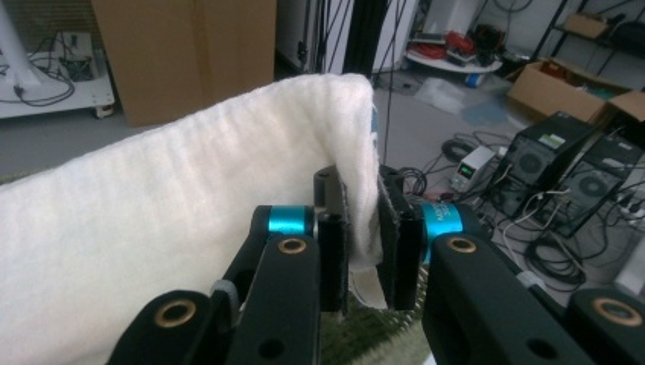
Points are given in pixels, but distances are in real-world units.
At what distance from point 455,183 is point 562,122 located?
20.11 inches

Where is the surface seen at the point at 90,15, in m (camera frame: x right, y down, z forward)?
(-1.198, -0.860, 1.698)

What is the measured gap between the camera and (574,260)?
1321mm

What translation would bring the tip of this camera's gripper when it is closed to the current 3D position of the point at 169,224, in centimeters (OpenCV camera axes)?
(-8.3, 1.4, 4.9)

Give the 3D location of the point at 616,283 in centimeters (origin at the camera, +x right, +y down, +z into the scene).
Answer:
(106.6, 36.8, 118.8)

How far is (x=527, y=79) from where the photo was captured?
2173 millimetres

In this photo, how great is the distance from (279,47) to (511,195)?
171.4 cm

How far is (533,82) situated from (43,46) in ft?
9.280

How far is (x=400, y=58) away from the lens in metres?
2.292

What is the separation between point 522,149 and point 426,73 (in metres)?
1.472

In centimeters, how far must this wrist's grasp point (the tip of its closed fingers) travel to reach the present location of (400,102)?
223.3

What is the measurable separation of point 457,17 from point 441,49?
33.3cm

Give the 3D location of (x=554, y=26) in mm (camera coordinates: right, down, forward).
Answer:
(1738, -1162, 2452)

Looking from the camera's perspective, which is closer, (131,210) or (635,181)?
(131,210)

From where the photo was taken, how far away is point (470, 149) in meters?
1.833

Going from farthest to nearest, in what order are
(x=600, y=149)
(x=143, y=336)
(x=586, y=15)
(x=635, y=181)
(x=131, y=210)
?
(x=586, y=15) > (x=635, y=181) > (x=600, y=149) > (x=131, y=210) > (x=143, y=336)

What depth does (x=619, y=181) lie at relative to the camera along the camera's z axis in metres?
1.205

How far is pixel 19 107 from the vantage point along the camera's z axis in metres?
1.447

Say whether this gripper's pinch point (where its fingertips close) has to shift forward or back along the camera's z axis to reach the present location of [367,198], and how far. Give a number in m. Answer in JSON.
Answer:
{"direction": "back", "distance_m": 0.018}

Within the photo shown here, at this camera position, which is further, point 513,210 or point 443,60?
point 443,60

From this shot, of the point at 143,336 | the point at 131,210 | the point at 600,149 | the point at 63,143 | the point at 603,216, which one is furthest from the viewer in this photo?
the point at 603,216

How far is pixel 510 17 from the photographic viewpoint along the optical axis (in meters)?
2.691

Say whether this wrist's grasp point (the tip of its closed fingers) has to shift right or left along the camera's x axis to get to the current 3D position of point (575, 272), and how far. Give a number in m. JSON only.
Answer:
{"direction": "right", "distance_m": 0.981}

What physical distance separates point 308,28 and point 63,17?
1263 mm

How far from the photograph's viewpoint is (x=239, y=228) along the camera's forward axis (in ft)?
0.531

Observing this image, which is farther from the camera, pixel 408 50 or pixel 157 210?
pixel 408 50

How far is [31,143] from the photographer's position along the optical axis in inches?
55.44
